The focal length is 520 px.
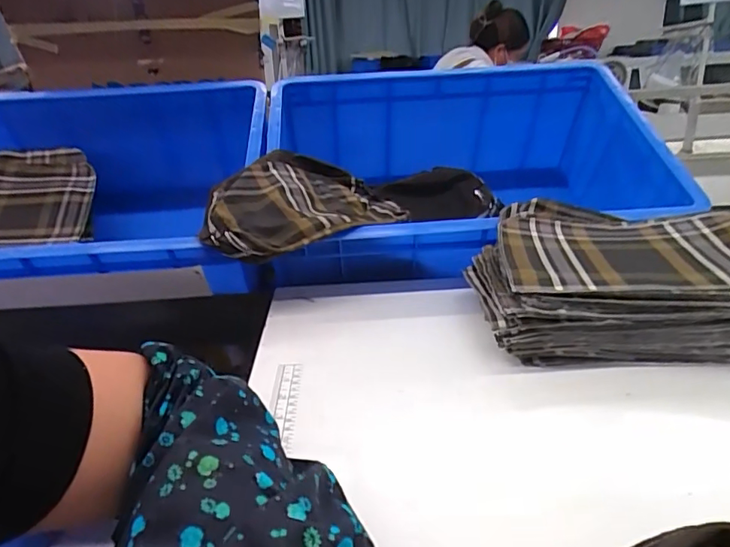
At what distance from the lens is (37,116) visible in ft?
2.589

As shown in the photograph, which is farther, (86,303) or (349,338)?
(86,303)

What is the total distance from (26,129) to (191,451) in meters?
0.744

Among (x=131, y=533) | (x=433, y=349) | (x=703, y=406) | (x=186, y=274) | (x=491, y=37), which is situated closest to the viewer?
(x=131, y=533)

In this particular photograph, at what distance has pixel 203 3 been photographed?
0.817m

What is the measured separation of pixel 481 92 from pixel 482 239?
34.2 centimetres

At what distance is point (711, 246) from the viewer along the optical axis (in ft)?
1.703

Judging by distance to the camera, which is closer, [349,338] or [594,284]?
[594,284]

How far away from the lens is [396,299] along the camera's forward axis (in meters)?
0.590

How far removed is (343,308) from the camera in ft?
1.902

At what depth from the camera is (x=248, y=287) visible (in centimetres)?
64.0

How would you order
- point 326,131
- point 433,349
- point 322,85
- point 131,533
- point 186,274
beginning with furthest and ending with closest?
point 326,131 > point 322,85 > point 186,274 > point 433,349 > point 131,533

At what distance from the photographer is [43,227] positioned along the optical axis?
2.305 feet

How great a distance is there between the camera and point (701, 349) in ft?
1.498

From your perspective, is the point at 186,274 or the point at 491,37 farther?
the point at 491,37

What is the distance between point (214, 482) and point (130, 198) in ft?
2.272

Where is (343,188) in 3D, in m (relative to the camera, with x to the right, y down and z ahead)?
(-0.029, -0.117, 0.708)

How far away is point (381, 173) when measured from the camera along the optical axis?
995 mm

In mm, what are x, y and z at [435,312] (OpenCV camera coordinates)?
(76, 42, 562)

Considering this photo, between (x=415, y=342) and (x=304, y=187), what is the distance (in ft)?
0.850

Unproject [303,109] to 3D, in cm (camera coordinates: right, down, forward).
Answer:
(-9.7, -25.9, 81.4)

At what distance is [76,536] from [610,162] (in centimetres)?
99.2

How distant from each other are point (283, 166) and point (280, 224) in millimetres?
114
